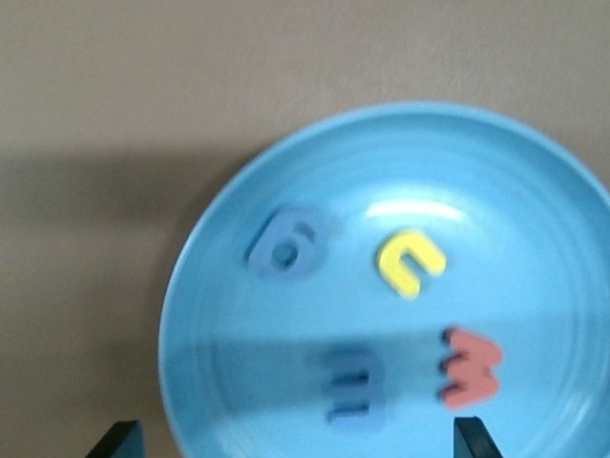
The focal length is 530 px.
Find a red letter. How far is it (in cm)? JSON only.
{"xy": [472, 367], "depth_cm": 22.4}
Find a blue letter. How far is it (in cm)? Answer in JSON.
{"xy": [288, 243], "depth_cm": 21.5}
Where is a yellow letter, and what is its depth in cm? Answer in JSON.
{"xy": [393, 256], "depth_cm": 21.3}
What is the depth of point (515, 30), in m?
0.213
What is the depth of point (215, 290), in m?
0.210
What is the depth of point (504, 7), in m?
0.212
